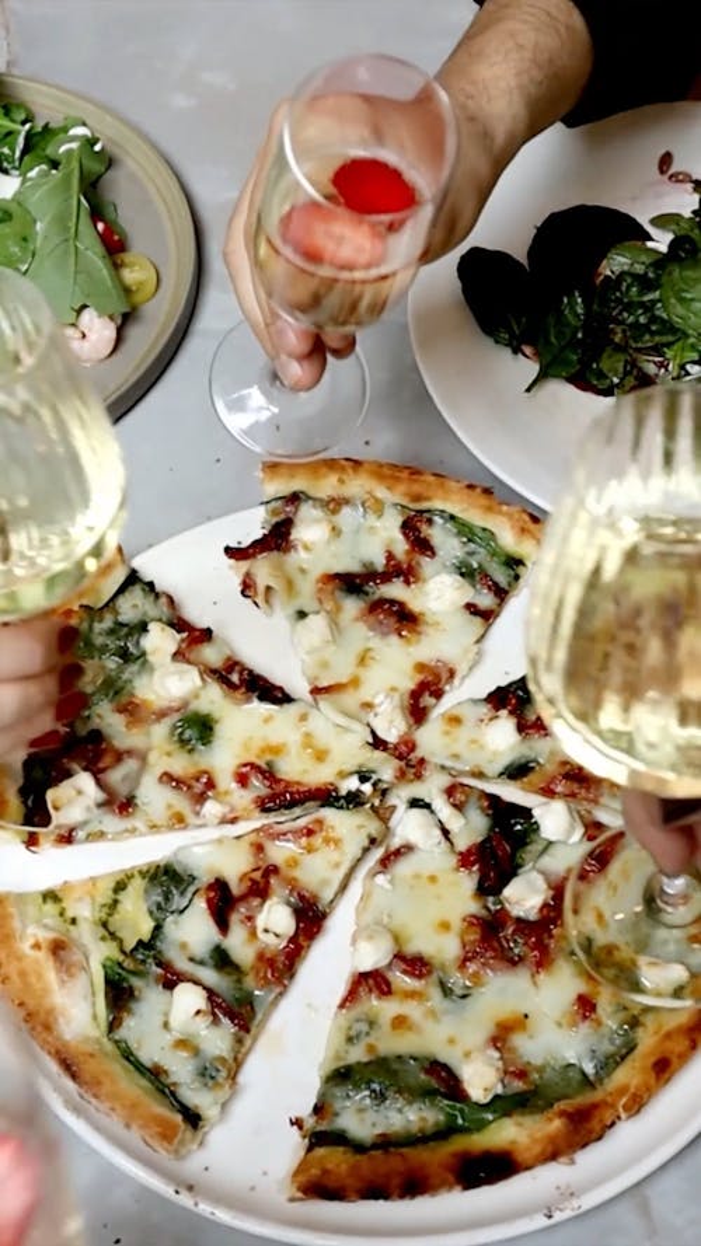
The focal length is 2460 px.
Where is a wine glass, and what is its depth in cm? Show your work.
Pixel: (337, 240)
Opposite edges: (267, 453), (396, 60)
Apparent span = √((396 - 267)² + (453 - 60)²) = 414 px
Physical span ≈ 16.6 cm
Distance from the camera = focal length · physical span / apparent span = 2460 · 16.6 / 414 = 98.6 cm
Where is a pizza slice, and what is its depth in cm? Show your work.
Pixel: (382, 582)
Opposite edges: (281, 464), (463, 674)
Apparent span = √((463 - 281)² + (674 - 464)²) = 278 px
Physical span ≈ 12.5 cm
Distance from the camera = focal length · physical span / apparent span = 2460 · 12.5 / 278 = 110.6 cm
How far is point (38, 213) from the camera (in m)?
1.139
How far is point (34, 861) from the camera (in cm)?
102.8
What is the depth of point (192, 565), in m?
1.093
